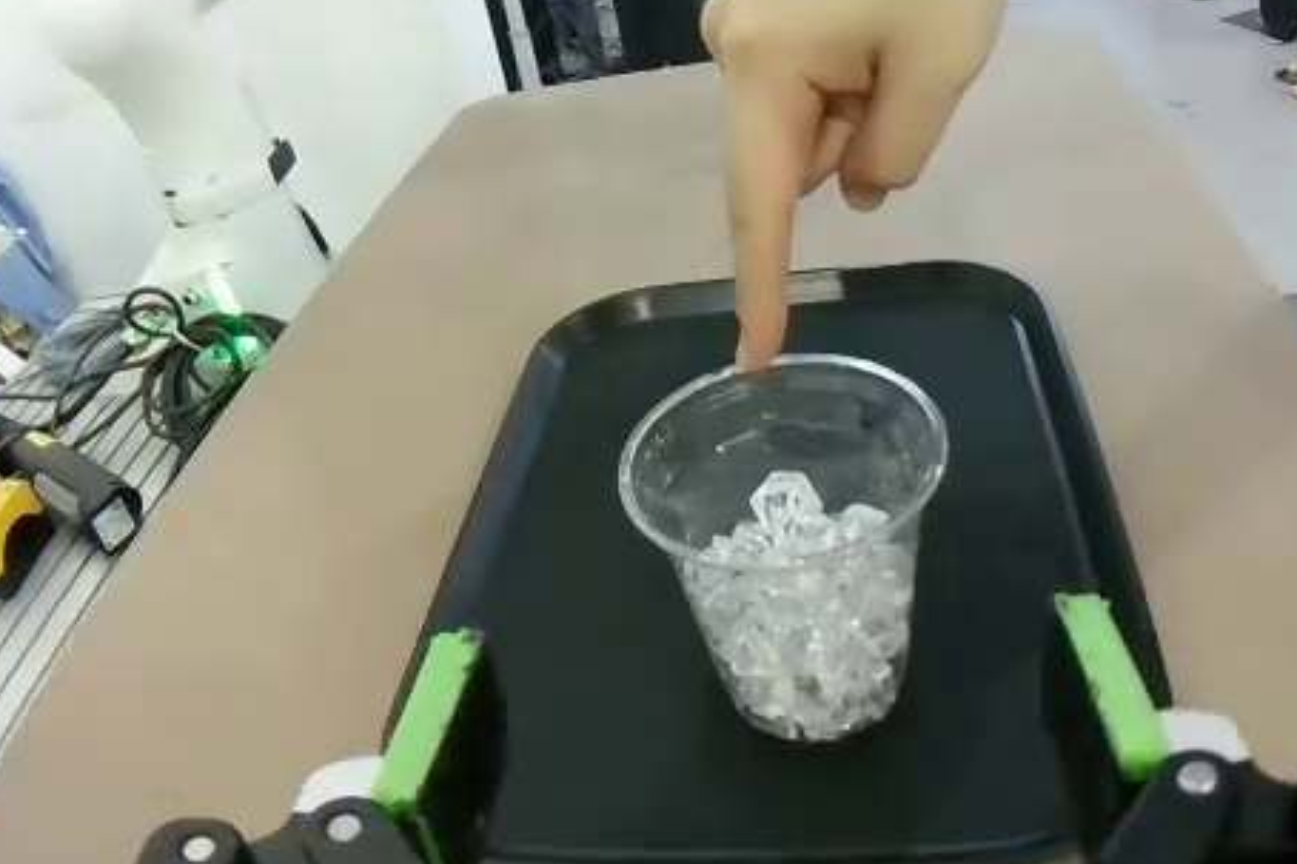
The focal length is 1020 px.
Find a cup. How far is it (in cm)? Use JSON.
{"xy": [782, 483], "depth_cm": 33.0}
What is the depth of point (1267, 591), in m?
0.33
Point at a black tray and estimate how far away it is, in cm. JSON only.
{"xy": [642, 779], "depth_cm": 31.4}
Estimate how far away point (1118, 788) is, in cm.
9.7
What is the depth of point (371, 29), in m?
1.74
